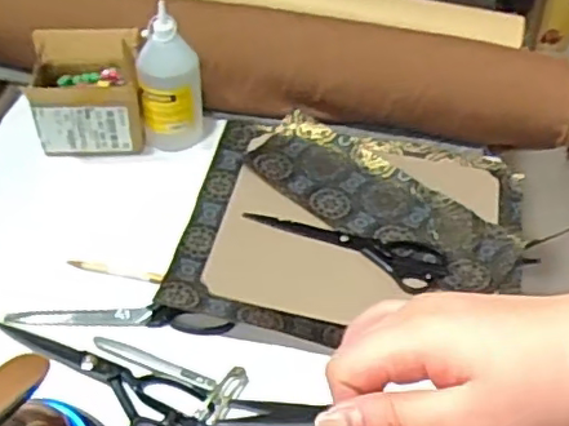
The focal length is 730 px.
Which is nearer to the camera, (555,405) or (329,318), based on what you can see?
(555,405)

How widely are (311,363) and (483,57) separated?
48.8 cm

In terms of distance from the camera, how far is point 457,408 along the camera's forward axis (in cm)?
29.8

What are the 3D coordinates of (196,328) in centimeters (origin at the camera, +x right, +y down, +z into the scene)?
(-9.4, 12.3, 77.7)

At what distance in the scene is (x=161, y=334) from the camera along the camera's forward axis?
76.7 centimetres

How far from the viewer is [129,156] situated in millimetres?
933

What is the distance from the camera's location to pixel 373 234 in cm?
87.7

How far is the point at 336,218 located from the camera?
0.89 m

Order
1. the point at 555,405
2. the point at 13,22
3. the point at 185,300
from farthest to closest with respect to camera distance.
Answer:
the point at 13,22
the point at 185,300
the point at 555,405

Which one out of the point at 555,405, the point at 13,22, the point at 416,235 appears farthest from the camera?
the point at 13,22

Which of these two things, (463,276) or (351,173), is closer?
(463,276)

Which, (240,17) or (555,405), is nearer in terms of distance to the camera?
(555,405)

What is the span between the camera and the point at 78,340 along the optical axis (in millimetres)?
757

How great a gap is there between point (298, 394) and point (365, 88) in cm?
43.4

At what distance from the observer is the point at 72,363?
0.73m

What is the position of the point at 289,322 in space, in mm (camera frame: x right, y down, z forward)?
(6, 116, 778)

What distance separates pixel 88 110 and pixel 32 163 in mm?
106

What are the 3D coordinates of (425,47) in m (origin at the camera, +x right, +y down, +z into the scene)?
(0.187, -0.220, 0.974)

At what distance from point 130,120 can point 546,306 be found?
2.210 ft

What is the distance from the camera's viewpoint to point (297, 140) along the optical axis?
0.97 m

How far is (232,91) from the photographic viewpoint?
0.97m

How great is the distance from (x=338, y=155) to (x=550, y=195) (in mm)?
1190

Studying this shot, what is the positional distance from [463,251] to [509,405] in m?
0.59
